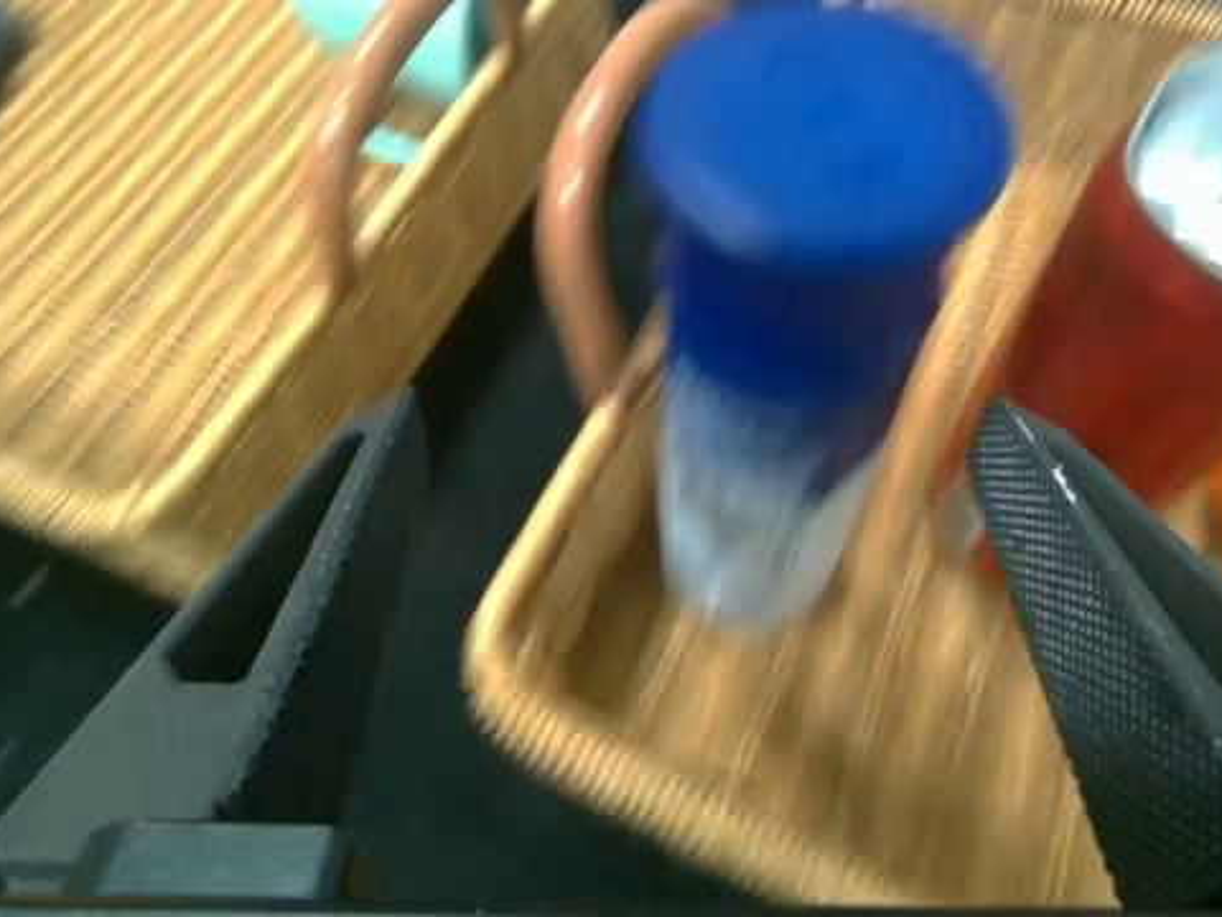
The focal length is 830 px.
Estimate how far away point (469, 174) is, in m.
0.29
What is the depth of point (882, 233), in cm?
10.7
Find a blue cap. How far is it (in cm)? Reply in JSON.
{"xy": [823, 141], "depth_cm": 11.3}
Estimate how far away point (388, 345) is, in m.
0.28
